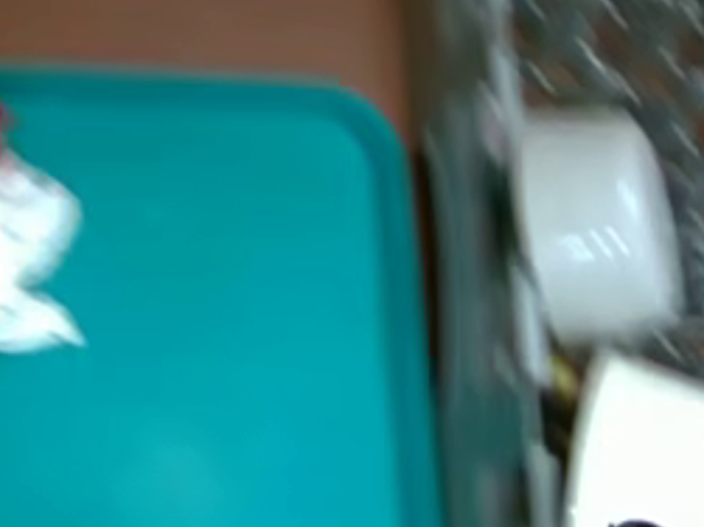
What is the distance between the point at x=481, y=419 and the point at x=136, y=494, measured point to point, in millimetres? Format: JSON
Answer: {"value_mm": 169}
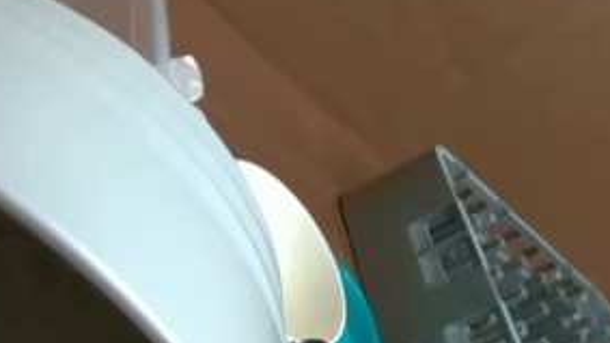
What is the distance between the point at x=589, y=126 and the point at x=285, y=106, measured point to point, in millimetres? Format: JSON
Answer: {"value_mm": 416}
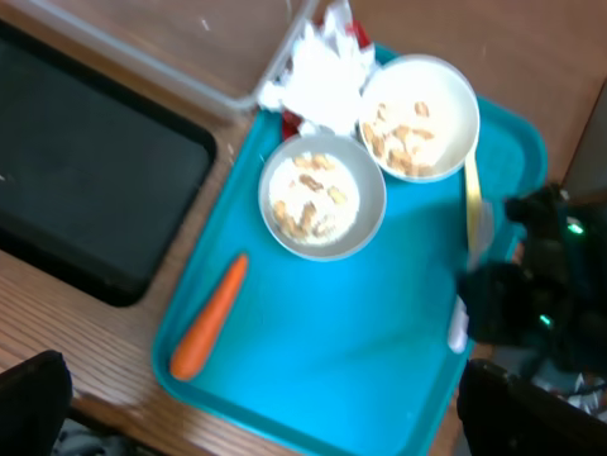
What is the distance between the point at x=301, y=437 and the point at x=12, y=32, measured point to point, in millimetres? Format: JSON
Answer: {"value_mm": 503}
